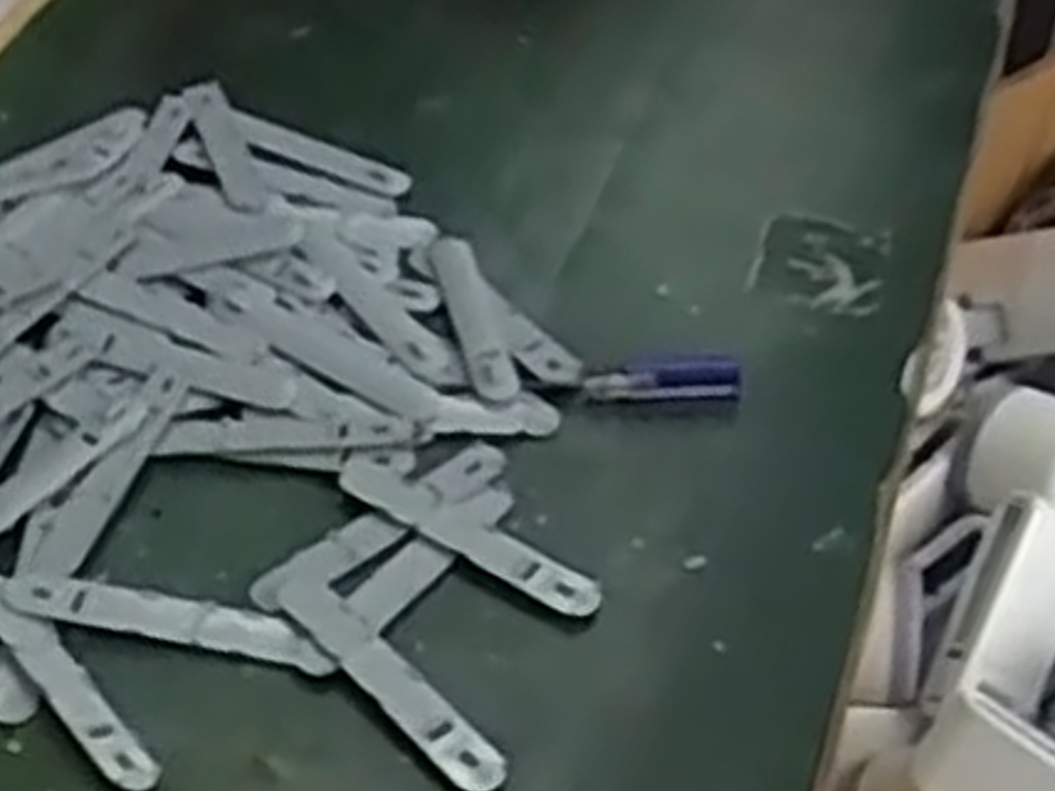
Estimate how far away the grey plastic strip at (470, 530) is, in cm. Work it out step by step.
Endpoints: (345, 462), (600, 606)
Actual span ≈ 9.4 cm
Span in pixels = √((600 − 345)² + (606 − 462)²) = 293 px
Focal length ≈ 1740 px
Depth = focal length × actual span / span in pixels = 1740 × 9.4 / 293 = 55.8 cm
